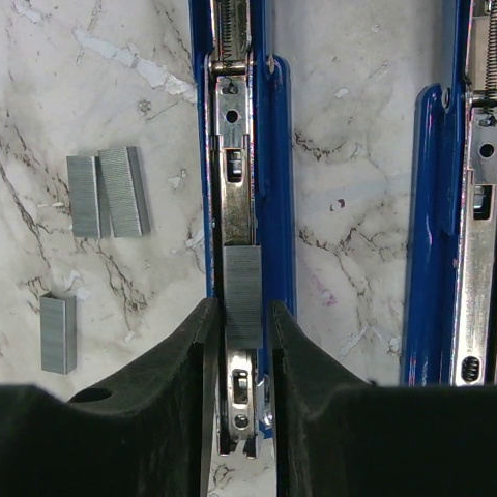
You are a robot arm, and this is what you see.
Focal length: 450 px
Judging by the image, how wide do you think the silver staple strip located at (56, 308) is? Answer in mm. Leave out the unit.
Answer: 15
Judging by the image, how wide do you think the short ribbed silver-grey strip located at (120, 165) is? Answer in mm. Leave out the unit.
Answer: 15
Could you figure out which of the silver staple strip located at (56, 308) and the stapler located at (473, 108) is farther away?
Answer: silver staple strip
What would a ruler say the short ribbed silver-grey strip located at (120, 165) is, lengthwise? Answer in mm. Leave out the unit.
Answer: 34
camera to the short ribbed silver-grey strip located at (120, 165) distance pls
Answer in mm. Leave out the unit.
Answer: 174
